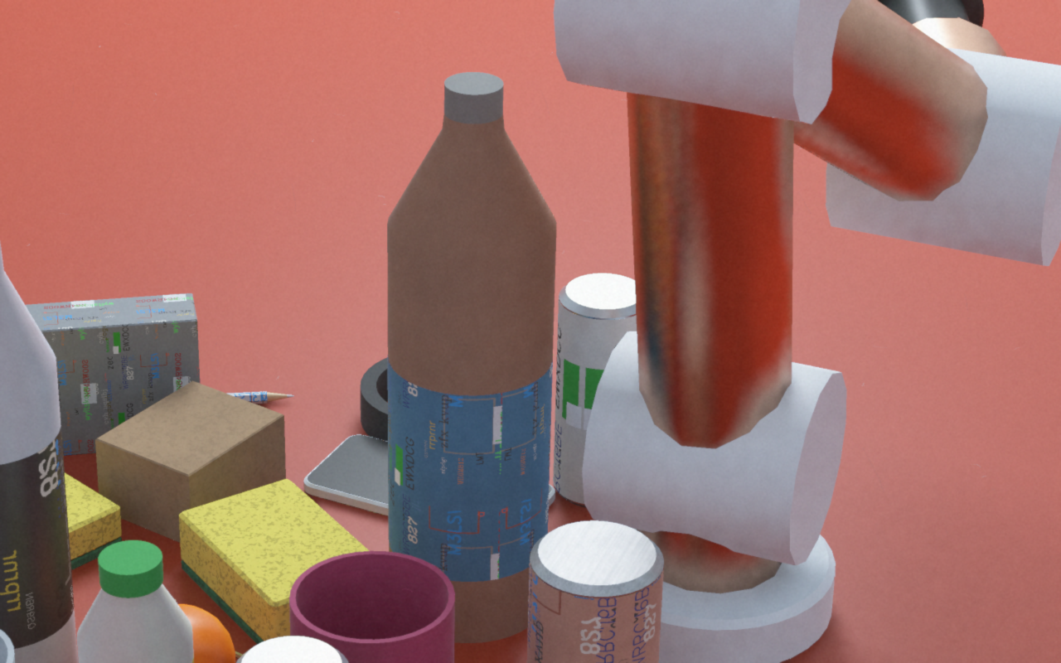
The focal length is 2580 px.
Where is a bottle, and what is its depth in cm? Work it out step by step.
Position in the image: (472, 362)
Endpoints: (472, 72), (472, 642)
Size in the image = 642 − 72 = 570 px
Actual size ≈ 31.7 cm
Distance from the camera = focal length × actual size / size in the image = 2580 × 31.7 / 570 = 143.5 cm
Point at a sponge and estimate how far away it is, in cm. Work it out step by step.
Position in the image: (259, 552)
Endpoints: (212, 599), (307, 496)
Size in the image = √((307 − 212)² + (599 − 496)²) = 140 px
Actual size ≈ 8.0 cm
Distance from the camera = focal length × actual size / size in the image = 2580 × 8.0 / 140 = 147.4 cm
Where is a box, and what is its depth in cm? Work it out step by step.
Position in the image: (188, 456)
Endpoints: (115, 503), (271, 410)
Size in the image = √((271 − 115)² + (503 − 410)²) = 182 px
Actual size ≈ 10.6 cm
Distance from the camera = focal length × actual size / size in the image = 2580 × 10.6 / 182 = 150.3 cm
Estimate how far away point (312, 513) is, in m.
1.451
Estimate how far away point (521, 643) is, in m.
1.409
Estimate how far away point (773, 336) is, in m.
1.311
